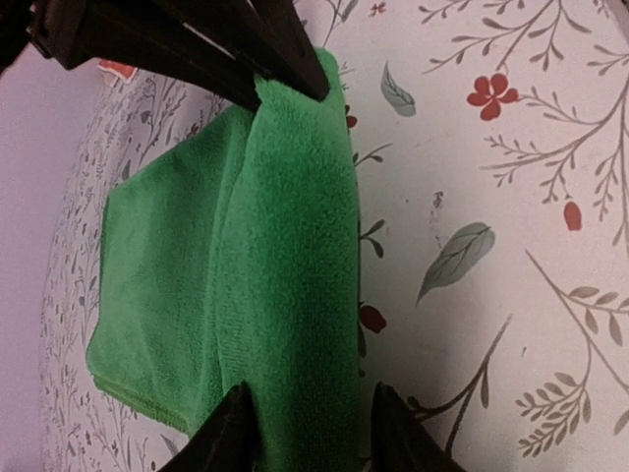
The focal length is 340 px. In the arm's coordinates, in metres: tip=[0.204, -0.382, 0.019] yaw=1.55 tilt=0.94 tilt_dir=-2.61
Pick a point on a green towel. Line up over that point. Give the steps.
Green towel: at (200, 315)
Going straight down, the gripper lands at: (312, 401)
Offset right in the picture ≈ -0.067 m
Offset up in the picture ≈ 0.029 m
Picture right, in the arm's axes = (cos(yaw), sin(yaw)) = (cos(1.55), sin(1.55)) = (0.021, 1.000)
Picture up, in the arm's axes = (-sin(yaw), cos(yaw)) = (-1.000, 0.021)
Move = offset right × picture right + offset up × picture up = -0.067 × (0.021, 1.000) + 0.029 × (-1.000, 0.021) = (-0.030, -0.066) m
Target = tip + move = (0.204, -0.382) + (-0.030, -0.066) = (0.174, -0.448) m
Length of the move = √((-0.030)² + (-0.066)²) = 0.072 m
Already lined up (within 0.02 m)? 0.072 ≥ 0.02, so no
